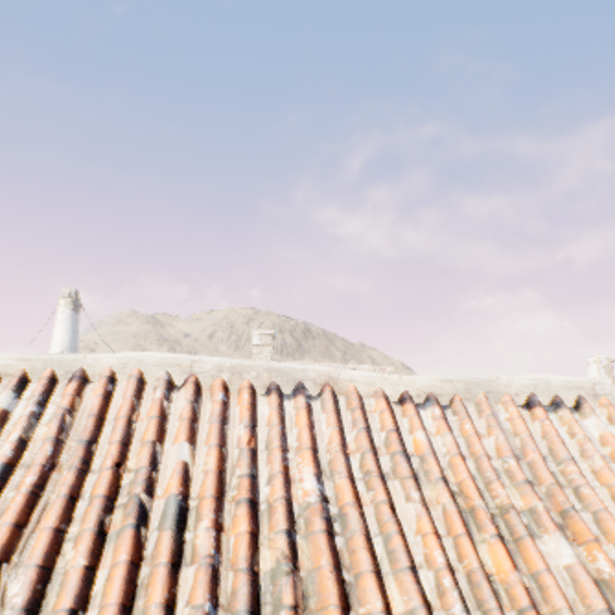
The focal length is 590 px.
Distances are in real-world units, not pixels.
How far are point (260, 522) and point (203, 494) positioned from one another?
0.34 m

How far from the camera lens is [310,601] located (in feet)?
8.38

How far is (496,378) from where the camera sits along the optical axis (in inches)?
169

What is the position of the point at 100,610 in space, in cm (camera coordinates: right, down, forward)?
(-90, 132, 238)

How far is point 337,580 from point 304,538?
316 millimetres

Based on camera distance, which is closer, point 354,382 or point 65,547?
point 65,547

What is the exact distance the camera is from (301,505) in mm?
3090

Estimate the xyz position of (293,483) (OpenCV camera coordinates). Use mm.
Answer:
(-80, 1017, 3236)

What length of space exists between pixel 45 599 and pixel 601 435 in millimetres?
3496

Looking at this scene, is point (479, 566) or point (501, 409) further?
point (501, 409)

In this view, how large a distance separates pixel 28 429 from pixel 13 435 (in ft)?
0.33

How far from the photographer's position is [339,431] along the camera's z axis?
143 inches

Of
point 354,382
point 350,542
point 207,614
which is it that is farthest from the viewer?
point 354,382

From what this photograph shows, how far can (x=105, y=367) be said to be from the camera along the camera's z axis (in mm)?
3934

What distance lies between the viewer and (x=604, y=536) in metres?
3.14

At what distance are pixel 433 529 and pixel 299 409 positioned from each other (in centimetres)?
119

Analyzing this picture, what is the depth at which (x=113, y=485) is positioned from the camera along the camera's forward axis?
3.04 meters

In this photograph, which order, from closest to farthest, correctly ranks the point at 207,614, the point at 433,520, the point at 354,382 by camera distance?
the point at 207,614 → the point at 433,520 → the point at 354,382

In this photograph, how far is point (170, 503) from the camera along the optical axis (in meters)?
2.93

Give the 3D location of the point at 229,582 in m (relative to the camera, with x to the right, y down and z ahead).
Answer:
(-0.37, 1.30, 2.61)

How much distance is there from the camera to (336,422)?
3.71 m

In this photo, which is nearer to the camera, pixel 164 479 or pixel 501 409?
pixel 164 479

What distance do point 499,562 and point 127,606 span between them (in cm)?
180
